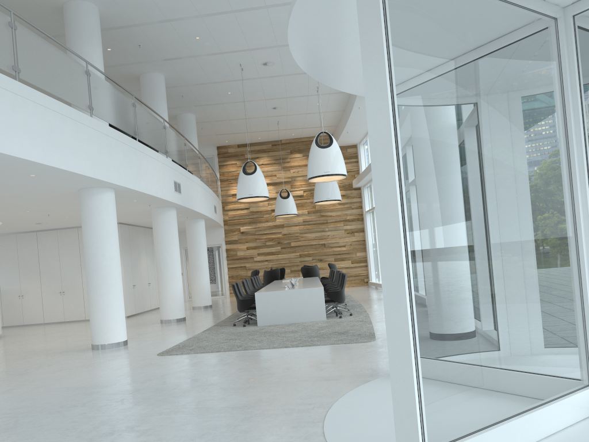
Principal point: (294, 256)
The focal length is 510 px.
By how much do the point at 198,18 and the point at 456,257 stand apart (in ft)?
33.7

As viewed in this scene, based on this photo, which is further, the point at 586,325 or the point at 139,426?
the point at 139,426

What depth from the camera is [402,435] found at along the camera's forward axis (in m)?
2.75

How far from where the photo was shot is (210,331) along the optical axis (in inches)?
428

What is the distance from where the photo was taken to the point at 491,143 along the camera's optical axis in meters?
2.32

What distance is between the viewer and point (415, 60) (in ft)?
8.39

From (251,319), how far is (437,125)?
33.7ft

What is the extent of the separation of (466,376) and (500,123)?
119cm

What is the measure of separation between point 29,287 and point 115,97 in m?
9.45

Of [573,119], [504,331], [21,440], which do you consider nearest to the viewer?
[573,119]

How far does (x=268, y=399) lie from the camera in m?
5.13

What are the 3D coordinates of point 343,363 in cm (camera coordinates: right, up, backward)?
(62, -137, -652)

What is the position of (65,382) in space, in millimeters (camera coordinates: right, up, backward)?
(-3086, -1701, -6885)

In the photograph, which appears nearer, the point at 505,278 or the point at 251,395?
the point at 505,278

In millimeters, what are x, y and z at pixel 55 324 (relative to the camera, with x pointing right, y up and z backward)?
(-7727, -2196, -16492)

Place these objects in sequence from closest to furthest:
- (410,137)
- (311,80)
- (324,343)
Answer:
(410,137), (324,343), (311,80)

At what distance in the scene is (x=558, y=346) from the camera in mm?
2202

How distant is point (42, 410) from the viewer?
5496 mm

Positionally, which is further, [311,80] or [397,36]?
[311,80]

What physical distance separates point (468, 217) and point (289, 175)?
66.5ft

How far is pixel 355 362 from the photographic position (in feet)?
21.4

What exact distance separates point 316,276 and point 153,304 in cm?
613

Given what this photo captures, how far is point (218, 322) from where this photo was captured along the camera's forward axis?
42.0ft
